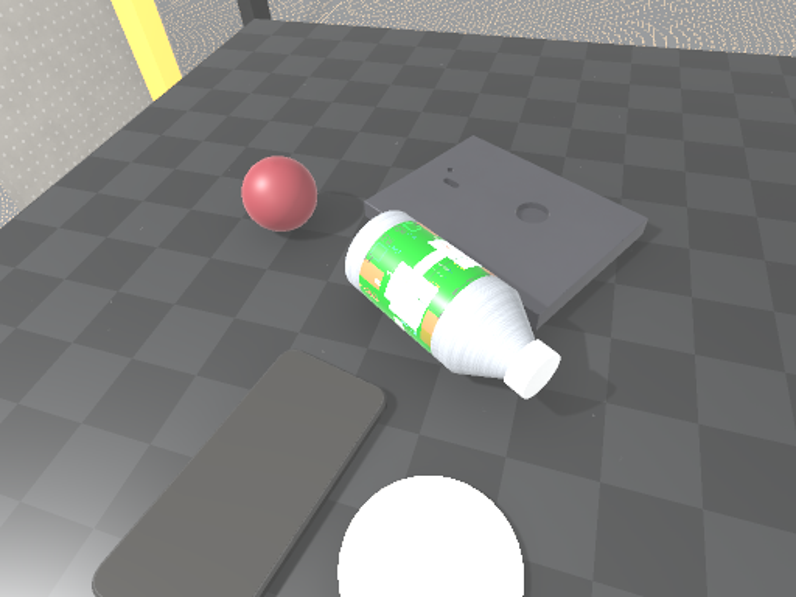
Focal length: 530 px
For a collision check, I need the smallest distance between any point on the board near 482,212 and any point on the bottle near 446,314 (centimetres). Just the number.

1

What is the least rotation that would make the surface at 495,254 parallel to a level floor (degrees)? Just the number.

0

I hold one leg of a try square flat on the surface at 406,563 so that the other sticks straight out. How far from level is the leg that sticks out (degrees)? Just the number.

90

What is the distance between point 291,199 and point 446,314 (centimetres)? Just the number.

16

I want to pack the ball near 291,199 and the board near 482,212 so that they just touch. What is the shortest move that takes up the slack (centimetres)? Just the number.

4

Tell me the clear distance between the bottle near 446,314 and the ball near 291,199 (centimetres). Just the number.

8

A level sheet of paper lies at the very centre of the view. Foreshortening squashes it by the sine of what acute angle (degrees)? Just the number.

48

